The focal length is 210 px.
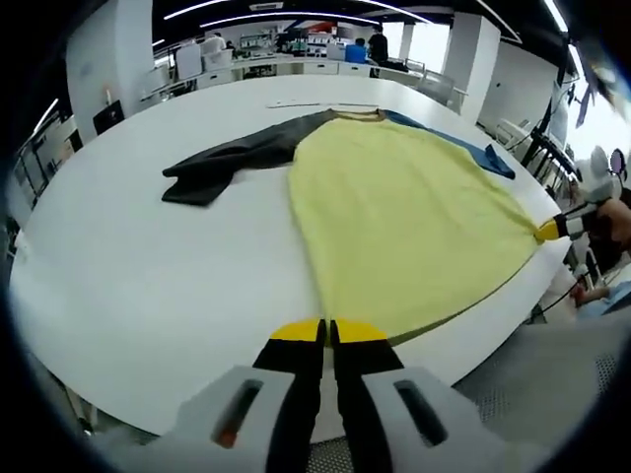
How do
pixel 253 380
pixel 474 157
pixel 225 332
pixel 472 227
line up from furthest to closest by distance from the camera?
pixel 474 157, pixel 472 227, pixel 225 332, pixel 253 380

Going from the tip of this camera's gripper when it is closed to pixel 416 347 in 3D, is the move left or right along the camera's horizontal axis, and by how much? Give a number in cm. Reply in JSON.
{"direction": "right", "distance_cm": 7.2}

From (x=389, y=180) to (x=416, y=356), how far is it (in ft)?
0.665

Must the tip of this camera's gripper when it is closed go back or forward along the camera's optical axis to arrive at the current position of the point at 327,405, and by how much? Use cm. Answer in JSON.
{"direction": "back", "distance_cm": 2.2}

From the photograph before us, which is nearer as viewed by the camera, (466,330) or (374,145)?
(466,330)

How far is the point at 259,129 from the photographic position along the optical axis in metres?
0.342

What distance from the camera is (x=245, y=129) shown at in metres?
0.344

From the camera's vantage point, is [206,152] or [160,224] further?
[206,152]

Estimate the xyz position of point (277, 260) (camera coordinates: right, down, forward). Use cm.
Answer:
(-4.0, 2.4, 17.3)

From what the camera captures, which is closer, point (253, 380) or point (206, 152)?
point (253, 380)

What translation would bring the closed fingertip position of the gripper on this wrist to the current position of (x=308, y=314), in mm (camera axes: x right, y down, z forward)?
(-10, 10, 21)

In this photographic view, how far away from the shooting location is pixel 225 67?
1.470 meters

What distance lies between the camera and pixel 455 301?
14.9 centimetres

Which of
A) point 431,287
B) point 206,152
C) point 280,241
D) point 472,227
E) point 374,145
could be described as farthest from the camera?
point 374,145

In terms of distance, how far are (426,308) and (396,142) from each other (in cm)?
28.7

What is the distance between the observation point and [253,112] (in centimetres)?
41.0

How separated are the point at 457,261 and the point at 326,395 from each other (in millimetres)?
168

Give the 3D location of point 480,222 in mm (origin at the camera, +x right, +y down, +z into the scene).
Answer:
(202, -13, 216)

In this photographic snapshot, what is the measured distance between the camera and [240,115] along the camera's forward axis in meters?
0.399

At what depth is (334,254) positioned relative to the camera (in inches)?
6.79

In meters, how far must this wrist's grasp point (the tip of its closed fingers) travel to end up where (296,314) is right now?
0.029

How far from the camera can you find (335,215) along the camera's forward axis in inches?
8.00

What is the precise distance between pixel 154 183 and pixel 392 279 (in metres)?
0.348

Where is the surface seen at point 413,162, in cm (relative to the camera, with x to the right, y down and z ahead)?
(13.6, -10.8, 28.7)

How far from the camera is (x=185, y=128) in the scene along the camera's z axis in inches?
14.63

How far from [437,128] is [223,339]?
59.9 centimetres

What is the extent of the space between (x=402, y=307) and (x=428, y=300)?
0.084ft
